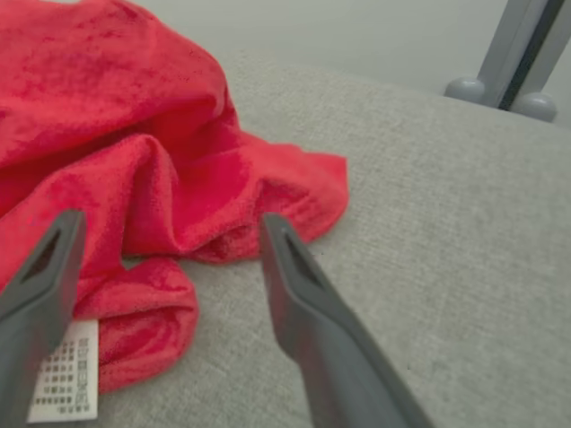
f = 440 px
**Quick one: depth of pixel (239,58) in mm? Number only.**
320

**Pixel (241,219) is how far from the camera in mm? Number only.**
155

**Of pixel (86,349) and pixel (400,399), which one is farther from the camera?**
pixel (86,349)

**Is pixel (189,308) nearer to the point the photo was taken from than pixel (4,419)? (Y/N)**
N

**How far away does pixel (426,191) sit from the point where this was shot in mm? Number only.**
211

**Find the distance between pixel (86,349) and pixel (189,308). In mm, please. Number only.**
34

